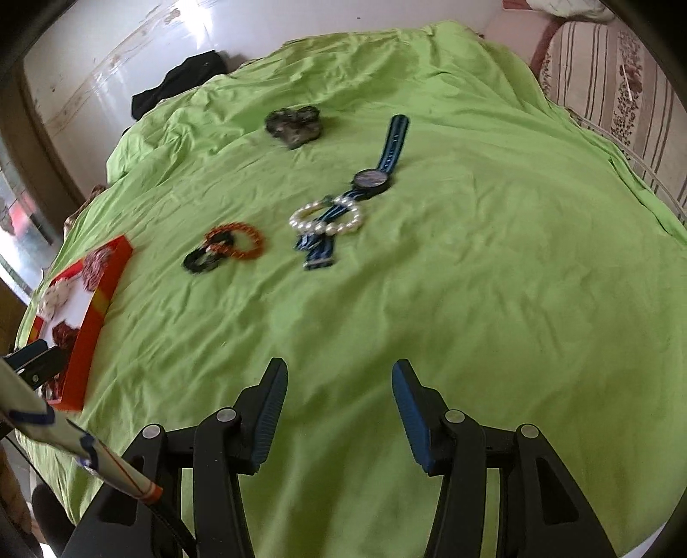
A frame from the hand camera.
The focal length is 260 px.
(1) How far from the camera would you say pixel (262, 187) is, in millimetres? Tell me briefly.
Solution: Pixel (262, 187) sits 306 millimetres from the camera.
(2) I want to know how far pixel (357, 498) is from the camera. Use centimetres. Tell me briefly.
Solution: Pixel (357, 498) sits 10.0 centimetres from the camera.
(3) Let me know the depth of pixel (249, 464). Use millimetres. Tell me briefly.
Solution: The estimated depth of pixel (249, 464) from the camera is 62 millimetres.
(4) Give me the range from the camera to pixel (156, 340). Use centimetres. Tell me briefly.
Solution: The estimated depth of pixel (156, 340) from the camera is 19.3 centimetres.
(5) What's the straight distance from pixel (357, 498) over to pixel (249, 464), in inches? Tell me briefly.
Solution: Pixel (249, 464) lies at a distance from pixel (357, 498) of about 2.8 inches.
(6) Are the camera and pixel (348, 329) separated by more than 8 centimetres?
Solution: Yes.
